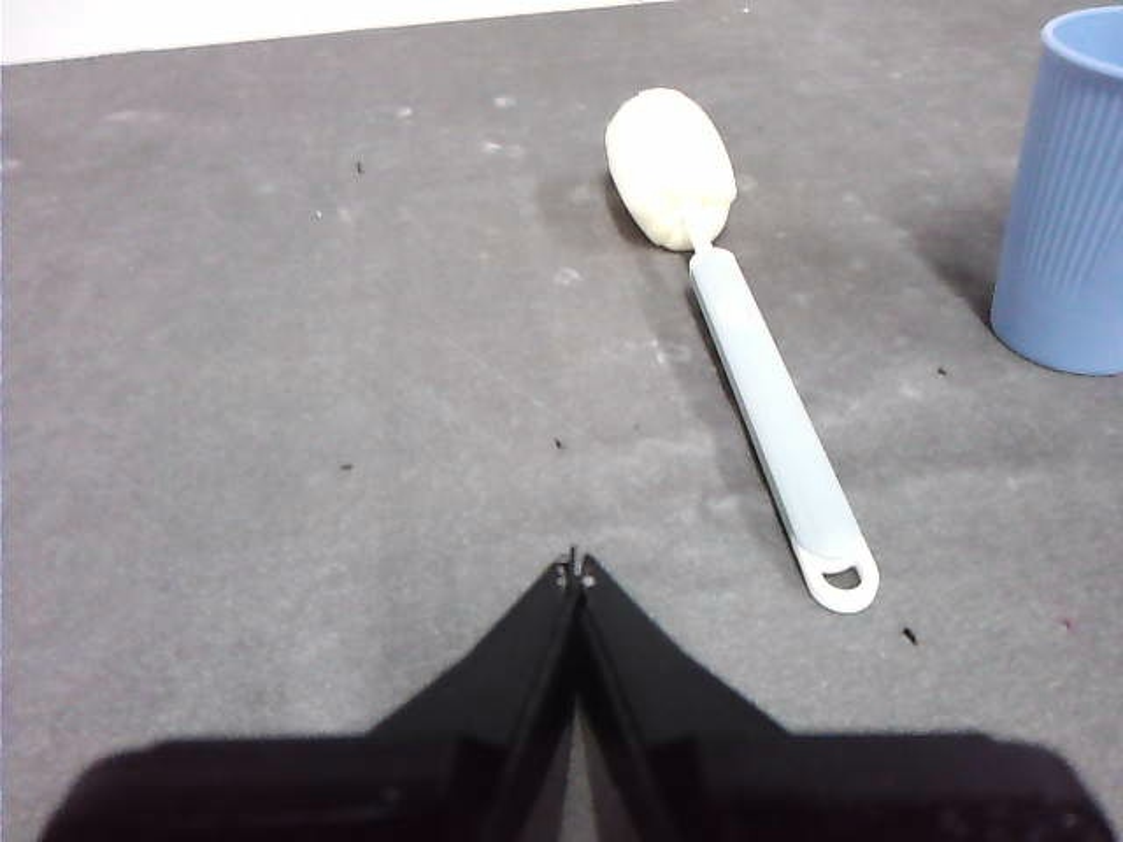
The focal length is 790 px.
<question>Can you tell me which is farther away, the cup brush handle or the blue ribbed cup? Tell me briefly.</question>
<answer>Probably the blue ribbed cup.</answer>
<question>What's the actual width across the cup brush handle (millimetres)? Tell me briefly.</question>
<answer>19 millimeters or so.</answer>
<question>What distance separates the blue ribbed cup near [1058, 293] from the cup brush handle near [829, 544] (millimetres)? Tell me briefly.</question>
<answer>The distance is about 134 millimeters.</answer>
